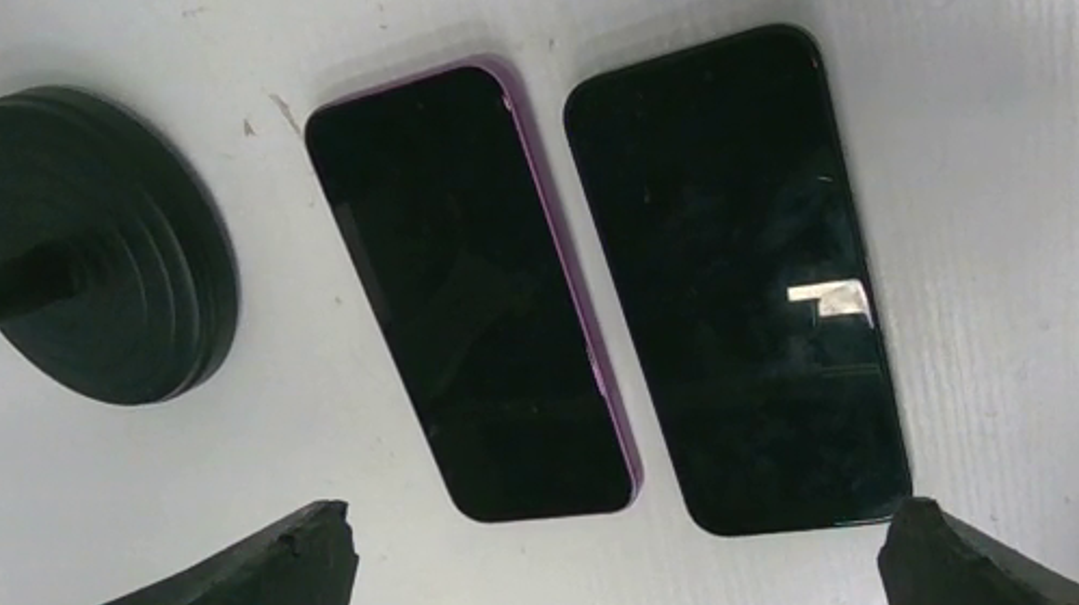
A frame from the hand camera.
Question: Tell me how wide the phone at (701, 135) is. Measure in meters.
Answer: 0.071 m

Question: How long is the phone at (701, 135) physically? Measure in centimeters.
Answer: 14.6 cm

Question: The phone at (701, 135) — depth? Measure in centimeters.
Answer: 25.0 cm

